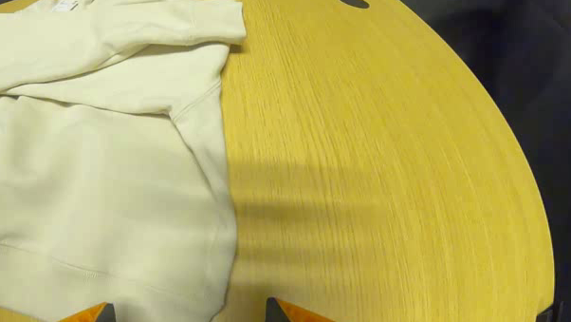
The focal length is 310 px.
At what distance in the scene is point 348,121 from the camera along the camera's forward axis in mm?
269

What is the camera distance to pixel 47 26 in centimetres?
26.9

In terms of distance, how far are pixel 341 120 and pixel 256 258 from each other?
0.508 feet

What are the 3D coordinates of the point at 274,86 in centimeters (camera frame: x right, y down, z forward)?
(-0.7, -7.7, 27.8)

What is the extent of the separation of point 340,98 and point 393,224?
13.9cm

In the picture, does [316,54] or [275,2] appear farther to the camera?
[275,2]

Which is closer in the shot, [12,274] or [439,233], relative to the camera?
[12,274]

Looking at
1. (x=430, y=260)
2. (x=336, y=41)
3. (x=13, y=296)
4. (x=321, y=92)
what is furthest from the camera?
(x=336, y=41)

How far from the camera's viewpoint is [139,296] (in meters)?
0.144

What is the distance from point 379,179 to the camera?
23.8cm

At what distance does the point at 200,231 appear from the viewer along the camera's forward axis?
177mm

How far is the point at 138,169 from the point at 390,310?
0.207m

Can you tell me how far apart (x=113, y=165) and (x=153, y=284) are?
97mm

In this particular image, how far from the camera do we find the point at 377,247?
20.4 cm

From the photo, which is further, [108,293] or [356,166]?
[356,166]

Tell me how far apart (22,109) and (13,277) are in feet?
0.552

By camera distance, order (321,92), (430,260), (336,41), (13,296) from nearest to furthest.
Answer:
1. (13,296)
2. (430,260)
3. (321,92)
4. (336,41)

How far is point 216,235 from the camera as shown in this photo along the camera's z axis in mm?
179

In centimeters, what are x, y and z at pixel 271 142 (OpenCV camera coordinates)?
(-1.0, -1.7, 23.8)

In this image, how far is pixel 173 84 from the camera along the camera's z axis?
24.2cm

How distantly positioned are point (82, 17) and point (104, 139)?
243 millimetres

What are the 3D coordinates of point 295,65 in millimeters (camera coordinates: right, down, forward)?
(15, -111, 305)

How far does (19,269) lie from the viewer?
12.7cm
